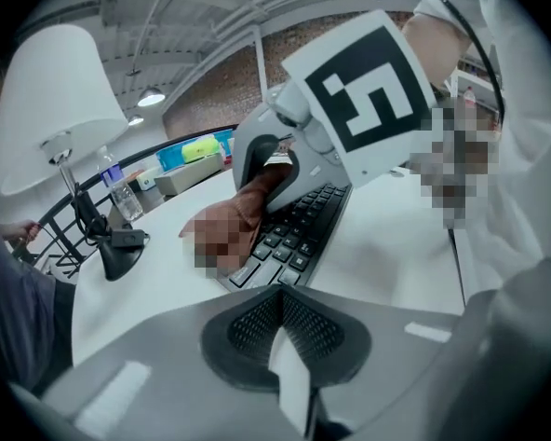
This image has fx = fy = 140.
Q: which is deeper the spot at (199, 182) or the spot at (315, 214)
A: The spot at (199, 182) is further.
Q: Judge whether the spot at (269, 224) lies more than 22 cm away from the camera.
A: No.
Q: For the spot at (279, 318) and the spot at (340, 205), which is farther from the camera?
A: I'd go with the spot at (340, 205).
